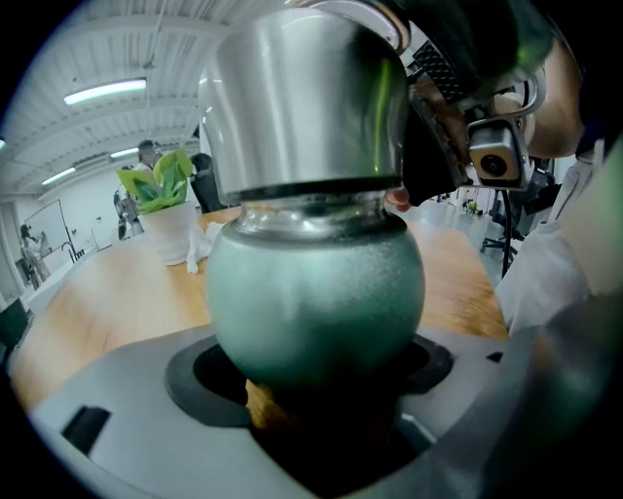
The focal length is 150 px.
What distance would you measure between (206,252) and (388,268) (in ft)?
0.914

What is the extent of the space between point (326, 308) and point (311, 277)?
0.014 meters

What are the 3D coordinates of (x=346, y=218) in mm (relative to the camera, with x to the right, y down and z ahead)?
(16, -14, 69)

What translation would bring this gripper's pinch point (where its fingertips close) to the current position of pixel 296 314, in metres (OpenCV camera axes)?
(-0.015, -0.027, -0.053)

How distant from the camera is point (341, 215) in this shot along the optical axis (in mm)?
69

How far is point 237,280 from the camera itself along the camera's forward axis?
0.063 metres

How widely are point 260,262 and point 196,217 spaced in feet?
0.836

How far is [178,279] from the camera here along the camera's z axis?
172 mm

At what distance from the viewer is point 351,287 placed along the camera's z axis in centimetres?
6.0

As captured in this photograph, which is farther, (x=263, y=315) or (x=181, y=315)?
(x=181, y=315)

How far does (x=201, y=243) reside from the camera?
0.745ft

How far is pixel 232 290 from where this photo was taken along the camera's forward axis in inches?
2.51

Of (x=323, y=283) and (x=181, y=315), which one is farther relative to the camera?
(x=181, y=315)

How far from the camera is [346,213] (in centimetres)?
6.9

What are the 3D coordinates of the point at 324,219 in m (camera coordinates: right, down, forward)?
(0.006, -0.014, 0.068)

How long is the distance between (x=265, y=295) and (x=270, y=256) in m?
0.017

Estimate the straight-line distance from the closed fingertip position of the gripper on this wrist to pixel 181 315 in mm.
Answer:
148

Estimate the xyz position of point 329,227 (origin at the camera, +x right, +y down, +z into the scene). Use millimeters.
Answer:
(8, -10, 69)

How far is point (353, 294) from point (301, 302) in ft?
0.073

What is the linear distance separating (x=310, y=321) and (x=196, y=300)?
0.159m

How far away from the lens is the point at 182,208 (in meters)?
0.186

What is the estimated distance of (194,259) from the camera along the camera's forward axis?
0.646 ft

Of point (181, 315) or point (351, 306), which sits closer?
point (351, 306)
